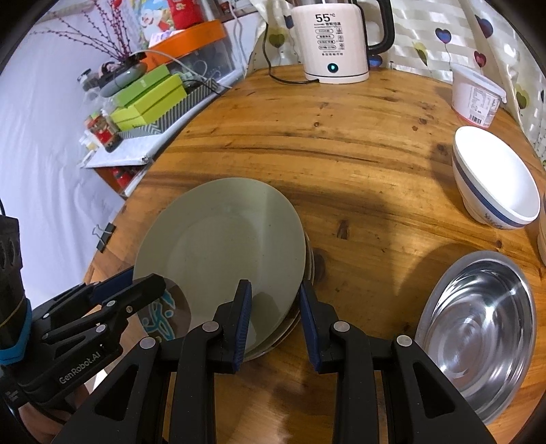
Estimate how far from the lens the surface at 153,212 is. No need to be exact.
25 cm
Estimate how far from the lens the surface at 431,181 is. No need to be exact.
17 cm
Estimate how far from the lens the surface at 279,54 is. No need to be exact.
48 cm
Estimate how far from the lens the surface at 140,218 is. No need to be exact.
26 cm
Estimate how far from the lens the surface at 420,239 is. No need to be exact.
15 cm
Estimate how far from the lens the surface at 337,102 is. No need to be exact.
28 cm
